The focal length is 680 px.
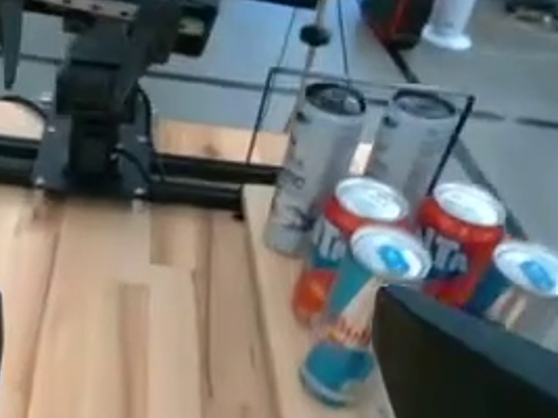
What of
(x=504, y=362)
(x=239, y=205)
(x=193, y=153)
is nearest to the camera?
(x=504, y=362)

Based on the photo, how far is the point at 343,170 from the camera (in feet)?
1.97

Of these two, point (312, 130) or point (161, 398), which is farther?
point (312, 130)

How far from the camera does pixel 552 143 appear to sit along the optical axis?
3182 mm

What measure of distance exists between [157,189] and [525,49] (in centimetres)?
375.2

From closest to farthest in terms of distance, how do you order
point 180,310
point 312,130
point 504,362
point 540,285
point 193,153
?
1. point 504,362
2. point 540,285
3. point 312,130
4. point 180,310
5. point 193,153

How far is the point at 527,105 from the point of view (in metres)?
3.47

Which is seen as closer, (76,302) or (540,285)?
(540,285)

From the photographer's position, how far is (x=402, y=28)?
3683 mm

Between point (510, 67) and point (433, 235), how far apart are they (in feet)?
11.47

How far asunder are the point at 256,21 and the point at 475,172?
1.45m

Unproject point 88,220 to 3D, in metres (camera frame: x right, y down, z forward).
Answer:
(-0.200, 0.012, 0.692)

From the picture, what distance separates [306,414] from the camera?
0.51 metres

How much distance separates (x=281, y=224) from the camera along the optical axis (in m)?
0.64

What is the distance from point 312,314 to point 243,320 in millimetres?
88

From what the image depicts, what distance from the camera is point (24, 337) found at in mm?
548

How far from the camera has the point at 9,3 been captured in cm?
40.4

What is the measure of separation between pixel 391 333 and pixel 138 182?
63.9cm

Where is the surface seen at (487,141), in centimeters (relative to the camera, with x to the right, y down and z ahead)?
(84.6, -28.6, 307.0)

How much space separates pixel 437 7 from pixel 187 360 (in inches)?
142.58

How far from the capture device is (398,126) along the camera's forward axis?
604 mm

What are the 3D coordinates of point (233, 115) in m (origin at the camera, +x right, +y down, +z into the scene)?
(-0.194, -0.377, 2.769)

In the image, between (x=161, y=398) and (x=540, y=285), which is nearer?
(x=540, y=285)
